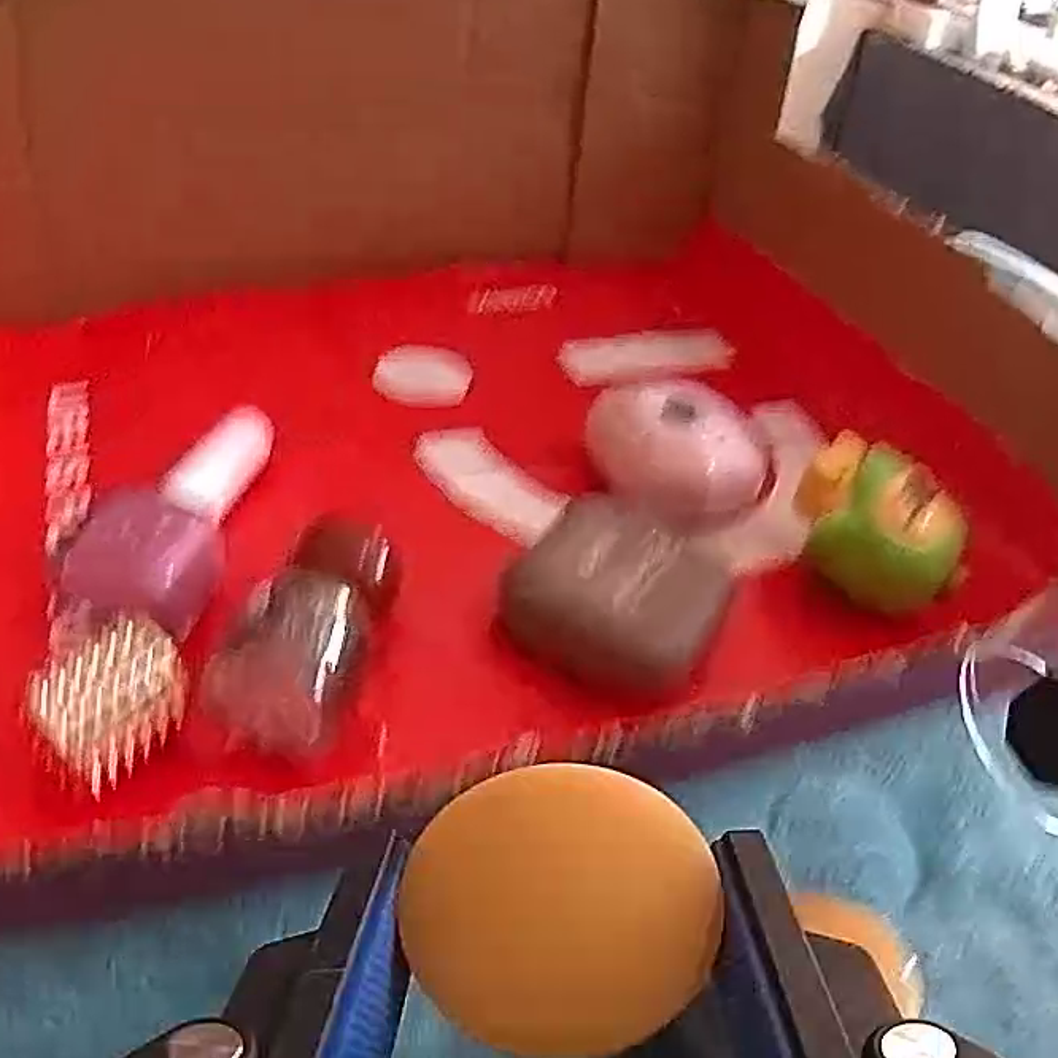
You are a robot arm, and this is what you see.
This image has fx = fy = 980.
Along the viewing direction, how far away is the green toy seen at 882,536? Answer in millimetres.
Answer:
236 mm.
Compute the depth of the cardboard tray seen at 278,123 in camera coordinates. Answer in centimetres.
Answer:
About 31 cm from the camera.
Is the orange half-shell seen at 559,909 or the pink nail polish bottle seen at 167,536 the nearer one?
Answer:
That would be the orange half-shell.
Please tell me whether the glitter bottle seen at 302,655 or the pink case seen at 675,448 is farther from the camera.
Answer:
Probably the pink case.
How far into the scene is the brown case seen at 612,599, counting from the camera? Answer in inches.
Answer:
9 in from the camera.
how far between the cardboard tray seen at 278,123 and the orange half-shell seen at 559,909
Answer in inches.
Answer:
My estimate is 12 in.
